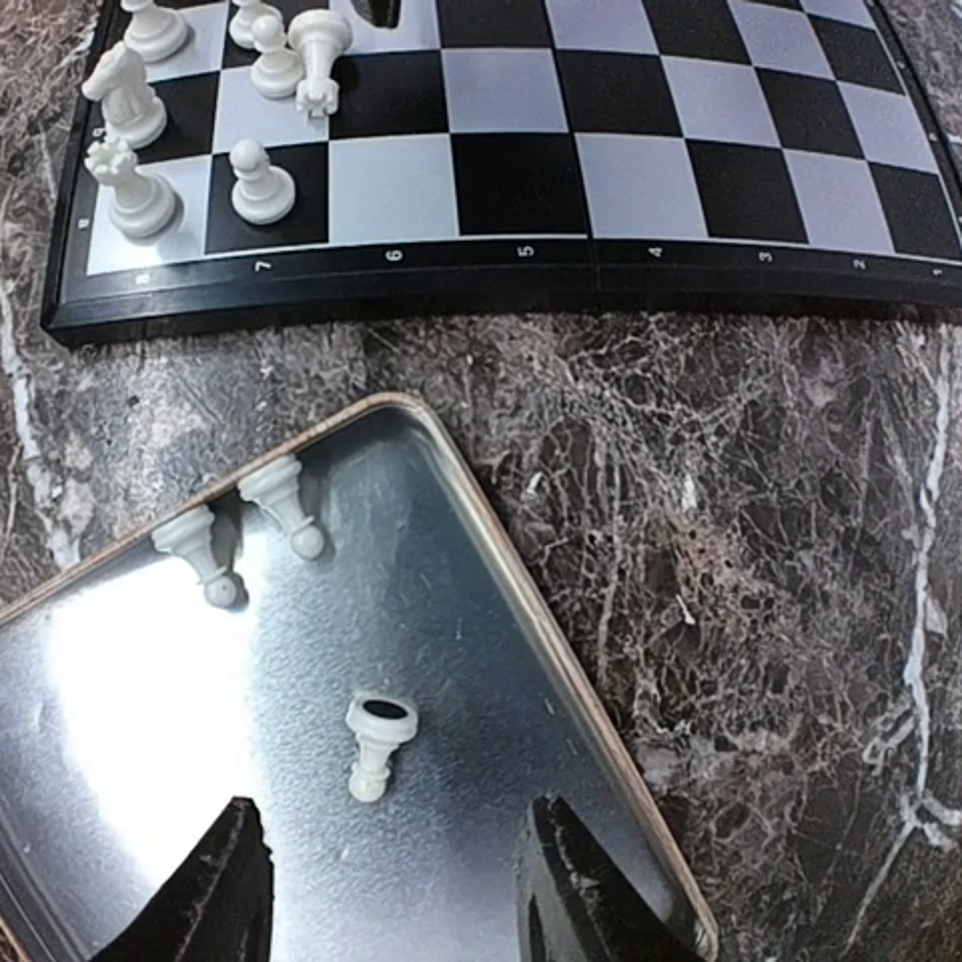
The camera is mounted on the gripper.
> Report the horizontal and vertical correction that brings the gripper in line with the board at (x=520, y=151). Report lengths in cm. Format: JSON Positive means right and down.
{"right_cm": 3.2, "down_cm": -9.5}
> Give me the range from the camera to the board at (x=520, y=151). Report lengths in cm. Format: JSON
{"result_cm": 16.1}
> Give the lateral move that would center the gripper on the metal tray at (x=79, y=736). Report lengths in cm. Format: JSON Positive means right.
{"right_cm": -8.2}
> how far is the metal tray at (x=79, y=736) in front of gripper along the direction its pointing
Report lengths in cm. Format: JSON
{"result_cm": 5.2}
